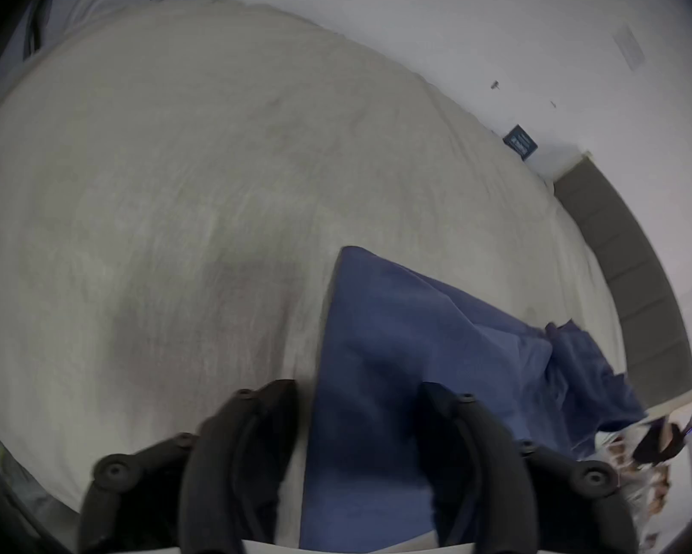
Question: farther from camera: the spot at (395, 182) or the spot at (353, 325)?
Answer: Probably the spot at (395, 182).

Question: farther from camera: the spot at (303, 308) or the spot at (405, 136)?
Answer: Probably the spot at (405, 136).

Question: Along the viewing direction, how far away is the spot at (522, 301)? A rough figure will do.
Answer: The spot at (522, 301) sits about 24 centimeters away.

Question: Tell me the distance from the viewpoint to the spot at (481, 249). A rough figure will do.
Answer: 23 centimeters or so.

